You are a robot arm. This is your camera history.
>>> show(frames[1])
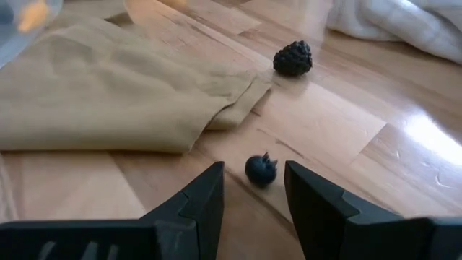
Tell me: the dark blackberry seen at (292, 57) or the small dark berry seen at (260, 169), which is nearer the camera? The small dark berry
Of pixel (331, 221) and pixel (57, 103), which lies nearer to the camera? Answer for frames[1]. Pixel (331, 221)
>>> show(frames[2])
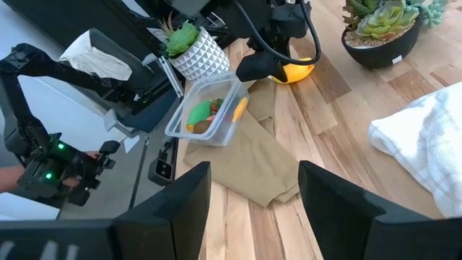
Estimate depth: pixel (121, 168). 2.696 metres
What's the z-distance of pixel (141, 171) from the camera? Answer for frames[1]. 0.120 metres
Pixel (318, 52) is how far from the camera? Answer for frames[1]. 0.192 metres
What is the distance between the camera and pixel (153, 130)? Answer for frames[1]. 0.123 metres
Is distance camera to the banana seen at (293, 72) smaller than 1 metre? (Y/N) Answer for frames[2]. Y
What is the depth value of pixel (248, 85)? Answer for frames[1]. 0.154 metres
